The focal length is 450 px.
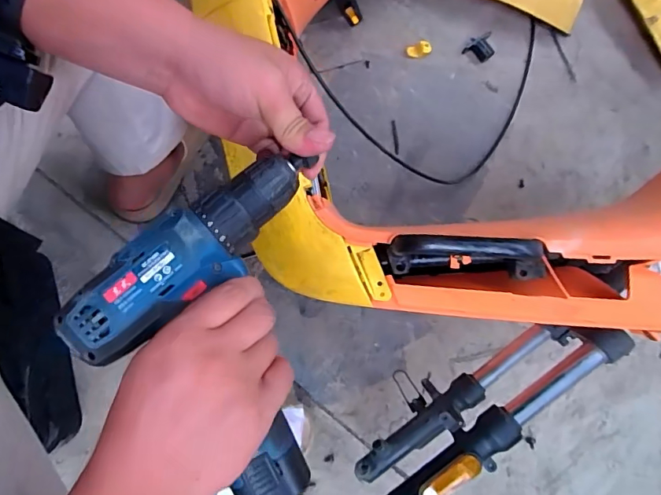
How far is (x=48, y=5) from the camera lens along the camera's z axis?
26.2 centimetres

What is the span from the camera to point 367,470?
620mm

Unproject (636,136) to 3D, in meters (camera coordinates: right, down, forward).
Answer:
(0.545, -0.199, 0.837)

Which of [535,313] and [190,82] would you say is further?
[535,313]

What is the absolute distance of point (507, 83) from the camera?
829 millimetres

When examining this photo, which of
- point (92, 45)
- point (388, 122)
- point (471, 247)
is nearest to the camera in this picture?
point (92, 45)

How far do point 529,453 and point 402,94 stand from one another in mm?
627

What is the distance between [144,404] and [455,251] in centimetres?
29.5

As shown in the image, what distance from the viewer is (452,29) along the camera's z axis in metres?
0.836

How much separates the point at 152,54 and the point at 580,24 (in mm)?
864

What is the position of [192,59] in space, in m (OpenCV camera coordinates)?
(-0.086, -0.117, 0.275)

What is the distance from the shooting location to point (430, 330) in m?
0.745

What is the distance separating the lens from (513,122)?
82.1 centimetres

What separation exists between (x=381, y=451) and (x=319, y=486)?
0.141 metres

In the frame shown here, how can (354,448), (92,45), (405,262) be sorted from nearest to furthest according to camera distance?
1. (92,45)
2. (405,262)
3. (354,448)

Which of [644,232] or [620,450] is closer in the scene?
[644,232]

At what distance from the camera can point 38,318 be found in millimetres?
629

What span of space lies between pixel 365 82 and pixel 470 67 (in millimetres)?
195

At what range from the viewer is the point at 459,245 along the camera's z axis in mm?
421

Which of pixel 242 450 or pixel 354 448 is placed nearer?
pixel 242 450

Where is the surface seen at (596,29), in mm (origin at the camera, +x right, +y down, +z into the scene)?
(489, -404, 860)

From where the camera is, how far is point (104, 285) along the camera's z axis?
269 mm

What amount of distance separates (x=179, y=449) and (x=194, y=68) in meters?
0.223
